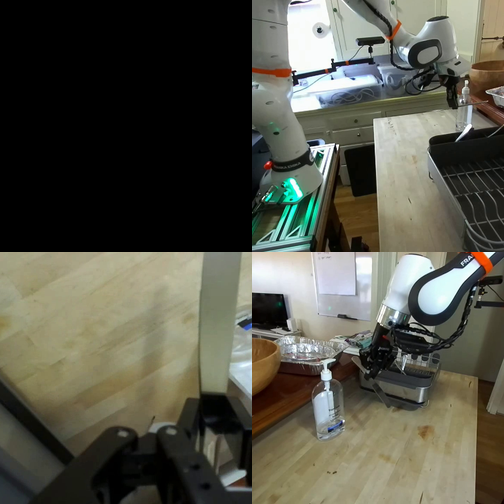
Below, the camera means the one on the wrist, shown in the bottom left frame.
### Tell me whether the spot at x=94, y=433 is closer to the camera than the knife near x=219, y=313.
nope

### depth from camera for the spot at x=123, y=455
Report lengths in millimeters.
Estimated at 111 mm.

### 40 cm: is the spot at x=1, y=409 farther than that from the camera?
nope

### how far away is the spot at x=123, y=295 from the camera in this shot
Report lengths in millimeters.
I'd estimate 318 mm.

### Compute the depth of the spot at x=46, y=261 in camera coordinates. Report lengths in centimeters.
29.0 cm from the camera.

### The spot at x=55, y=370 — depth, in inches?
Approximately 13.6 in.

